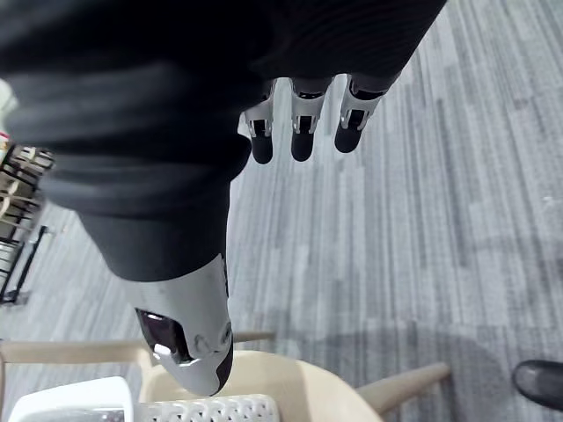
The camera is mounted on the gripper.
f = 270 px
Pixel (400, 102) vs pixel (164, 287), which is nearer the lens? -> Pixel (164, 287)
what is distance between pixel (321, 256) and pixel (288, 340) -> Approximately 10.0 inches
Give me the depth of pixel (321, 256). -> Approximately 30.2 inches
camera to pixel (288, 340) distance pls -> Approximately 29.0 inches
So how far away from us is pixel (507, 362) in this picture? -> Approximately 17.8 inches
